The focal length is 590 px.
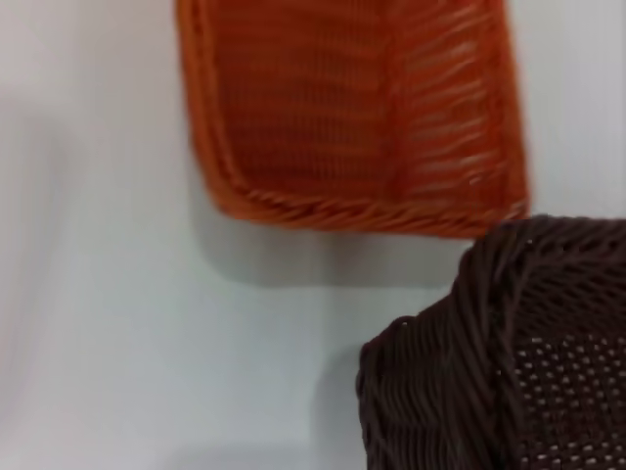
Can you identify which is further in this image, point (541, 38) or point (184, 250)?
point (541, 38)

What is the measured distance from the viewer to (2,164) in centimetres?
29.5

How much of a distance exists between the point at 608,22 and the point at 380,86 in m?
0.308

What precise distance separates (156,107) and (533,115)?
310 millimetres

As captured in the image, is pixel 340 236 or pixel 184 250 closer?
pixel 184 250

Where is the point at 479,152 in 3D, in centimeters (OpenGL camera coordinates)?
(10.1, 5.3, -37.4)

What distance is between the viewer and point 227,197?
251 millimetres

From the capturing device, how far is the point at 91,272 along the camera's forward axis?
30.6cm

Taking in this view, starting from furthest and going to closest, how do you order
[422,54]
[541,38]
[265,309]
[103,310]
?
1. [541,38]
2. [422,54]
3. [265,309]
4. [103,310]

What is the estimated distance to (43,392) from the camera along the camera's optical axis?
0.938 feet

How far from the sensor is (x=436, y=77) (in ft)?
1.293

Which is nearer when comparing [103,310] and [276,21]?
[103,310]

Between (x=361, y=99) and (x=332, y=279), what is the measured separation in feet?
0.398

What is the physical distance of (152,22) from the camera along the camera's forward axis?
1.133 ft

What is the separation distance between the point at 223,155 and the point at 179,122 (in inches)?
4.07

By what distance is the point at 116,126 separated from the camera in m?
0.325

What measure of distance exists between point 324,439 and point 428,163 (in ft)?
0.607

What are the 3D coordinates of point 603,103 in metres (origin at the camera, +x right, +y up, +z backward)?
(0.256, 0.120, -0.538)

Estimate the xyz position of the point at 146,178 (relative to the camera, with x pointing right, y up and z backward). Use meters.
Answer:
(-0.095, 0.032, -0.327)

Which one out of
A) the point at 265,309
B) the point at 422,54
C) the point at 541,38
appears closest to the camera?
the point at 265,309

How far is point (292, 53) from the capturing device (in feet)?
1.220

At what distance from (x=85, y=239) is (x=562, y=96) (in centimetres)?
40.6

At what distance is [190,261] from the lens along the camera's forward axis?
0.331m
